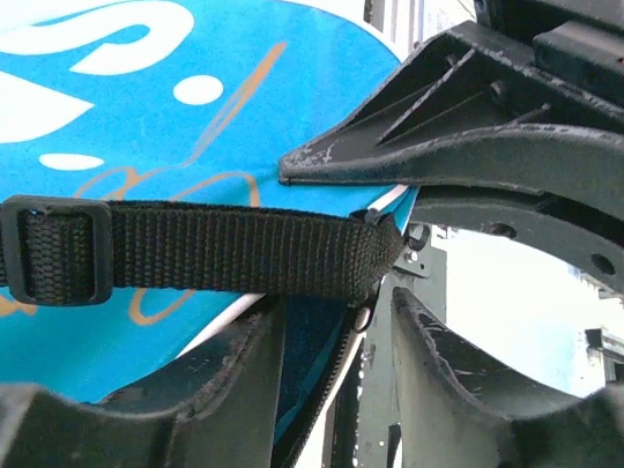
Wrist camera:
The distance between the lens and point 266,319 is 4.6 inches.
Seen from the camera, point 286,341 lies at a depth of 5.3 inches.
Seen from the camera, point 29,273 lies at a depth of 4.4 inches.
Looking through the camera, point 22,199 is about 4.3 inches away.
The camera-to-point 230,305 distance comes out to 5.1 inches.
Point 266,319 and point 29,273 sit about 2.1 inches from each other.
